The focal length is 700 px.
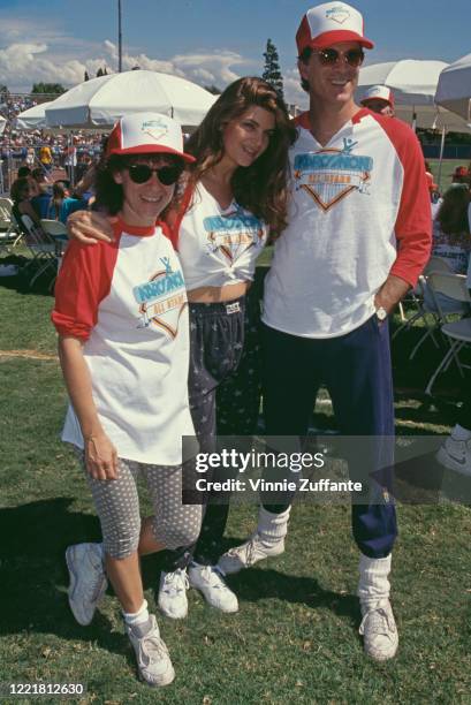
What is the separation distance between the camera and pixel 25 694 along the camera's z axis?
2.53 m

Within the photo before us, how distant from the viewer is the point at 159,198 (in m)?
2.28

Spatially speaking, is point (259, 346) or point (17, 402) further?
point (17, 402)

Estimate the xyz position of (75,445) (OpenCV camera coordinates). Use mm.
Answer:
(-547, 317, 2402)

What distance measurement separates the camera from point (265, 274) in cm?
294

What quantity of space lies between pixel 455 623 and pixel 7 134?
39.1 m

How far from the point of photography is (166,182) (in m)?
2.27

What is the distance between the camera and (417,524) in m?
3.76

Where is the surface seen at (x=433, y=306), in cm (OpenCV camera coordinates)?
(176, -40, 626)

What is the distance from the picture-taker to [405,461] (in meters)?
4.53

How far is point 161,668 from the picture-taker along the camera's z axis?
2.55 metres

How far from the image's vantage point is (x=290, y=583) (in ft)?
10.6

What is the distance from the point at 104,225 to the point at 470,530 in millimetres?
2590

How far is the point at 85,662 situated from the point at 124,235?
162 centimetres

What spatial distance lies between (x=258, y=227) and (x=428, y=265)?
13.2 feet

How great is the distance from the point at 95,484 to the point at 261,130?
1392 millimetres

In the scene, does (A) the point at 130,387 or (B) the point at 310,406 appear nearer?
(A) the point at 130,387

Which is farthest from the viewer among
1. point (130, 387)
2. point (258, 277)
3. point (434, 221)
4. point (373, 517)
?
point (434, 221)

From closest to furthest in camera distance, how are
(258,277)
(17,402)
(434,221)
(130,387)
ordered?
1. (130,387)
2. (258,277)
3. (17,402)
4. (434,221)

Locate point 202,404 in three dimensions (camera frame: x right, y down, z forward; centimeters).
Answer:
(-13, 20, 272)

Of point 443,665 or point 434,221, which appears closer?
point 443,665

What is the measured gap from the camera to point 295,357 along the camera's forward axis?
2773 mm

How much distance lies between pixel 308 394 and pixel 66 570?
1382 mm
